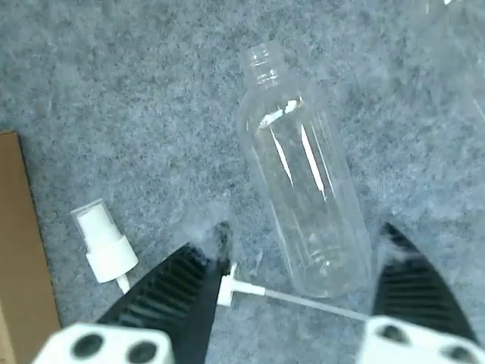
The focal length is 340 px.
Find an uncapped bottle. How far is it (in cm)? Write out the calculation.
Location: (299, 182)
Edges: (260, 44), (339, 295)
Apparent size = sqrt((339 - 260)^2 + (295 - 44)^2) = 263 px
Real size ≈ 14.1 cm
Depth = focal length * real size / apparent size = 340 * 14.1 / 263 = 18.2 cm
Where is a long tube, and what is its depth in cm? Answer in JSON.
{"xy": [261, 292], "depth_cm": 19.7}
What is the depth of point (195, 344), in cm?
9.2
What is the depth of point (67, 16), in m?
0.163
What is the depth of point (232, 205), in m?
0.184
